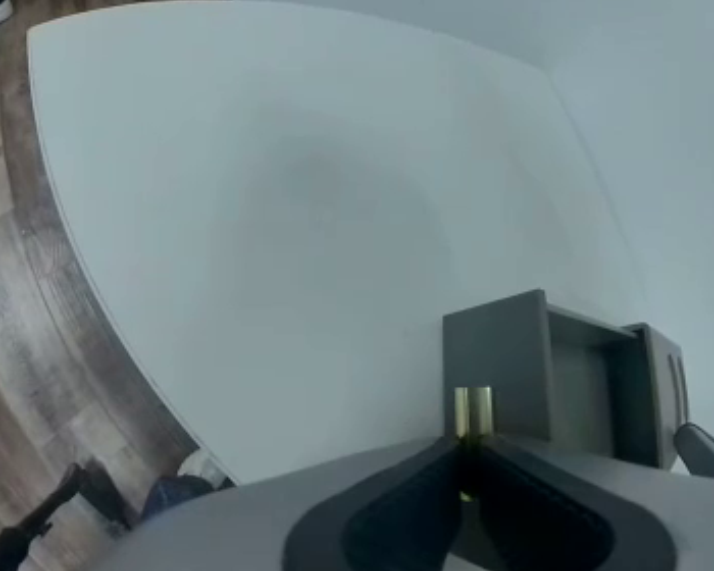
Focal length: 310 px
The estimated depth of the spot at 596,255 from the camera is 31.1 centimetres.
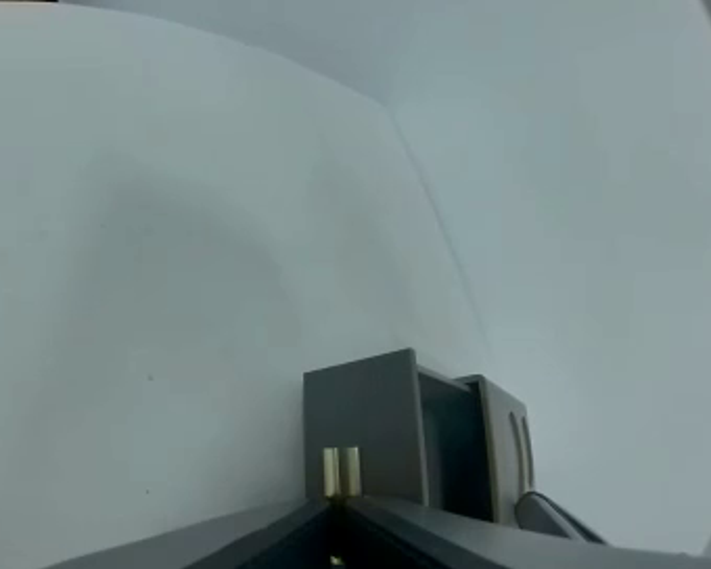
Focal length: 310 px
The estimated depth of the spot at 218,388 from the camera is 12.7 centimetres.
